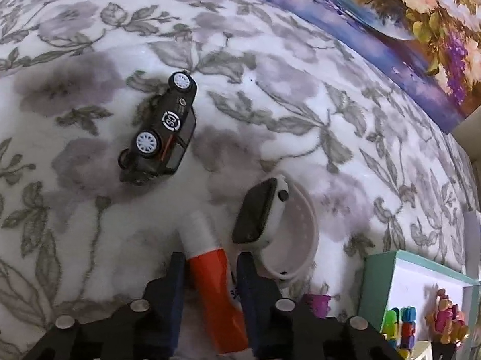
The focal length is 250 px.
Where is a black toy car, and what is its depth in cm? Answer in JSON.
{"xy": [162, 132], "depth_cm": 11.5}
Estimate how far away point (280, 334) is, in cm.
6.9
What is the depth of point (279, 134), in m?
0.168
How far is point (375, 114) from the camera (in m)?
0.216
